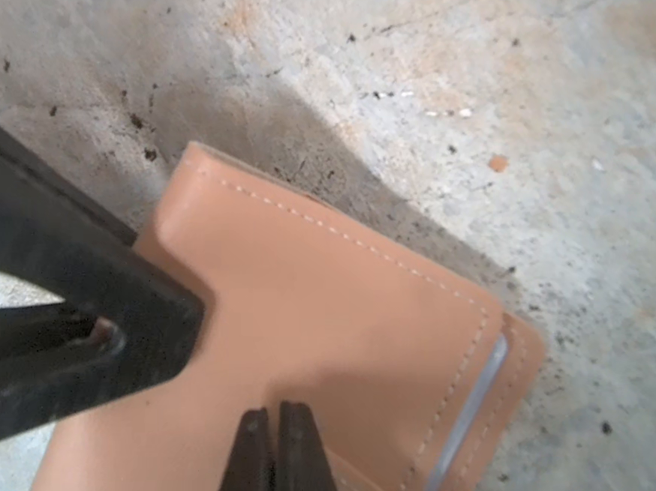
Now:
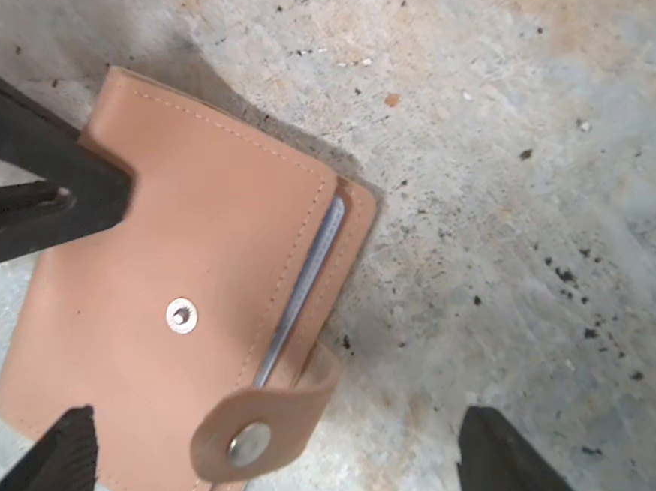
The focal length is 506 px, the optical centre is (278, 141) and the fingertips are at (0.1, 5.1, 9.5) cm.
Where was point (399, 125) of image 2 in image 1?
[507, 196]
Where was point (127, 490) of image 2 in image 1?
out of view
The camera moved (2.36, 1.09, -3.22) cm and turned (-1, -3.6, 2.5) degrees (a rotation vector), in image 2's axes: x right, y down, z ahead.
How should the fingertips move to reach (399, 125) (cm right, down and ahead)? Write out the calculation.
In image 1: (507, 196)
Lens distortion: small
Corrected for the turn = (507, 196) rotated by (1, 3.6, -2.5) degrees = (548, 178)
Shift in x = 548 − 399 = 149 px
Pixels from centre = 548 − 278 = 270 px
Depth = (focal length × move right − pixels from centre × move ahead) / shift = (506 × 2.36 − 270 × (-3.22)) / 149 = (1194.16 − (-869.4)) / 149 = 2063.56 / 149 = 13.8 cm
Right of the camera = (x − centre x) × depth / focal length = (399 − 278) × 13.8 / 506 = 3.3 cm
Down from the camera = (y − centre y) × depth / focal length = (125 − 141) × 13.8 / 506 = -0.4 cm
Offset = (right, down, depth) − fingertips = (3.3, -0.4, 13.8) − (0.1, 5.1, 9.5) = (3.2, -5.5, 4.3) cm
Between the fingers? no
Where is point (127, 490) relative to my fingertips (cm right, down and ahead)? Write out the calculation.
In image 1: out of view, so can't triangulate
Estimated depth ≈ 14.7 cm
Right of the camera ≈ -4.4 cm
Down from the camera ≈ 9.4 cm
Offset = (right, down, depth) − fingertips = (-4.4, 9.4, 14.7) − (0.1, 5.1, 9.5) = (-4.5, 4.3, 5.2) cm
Between the fingers? no
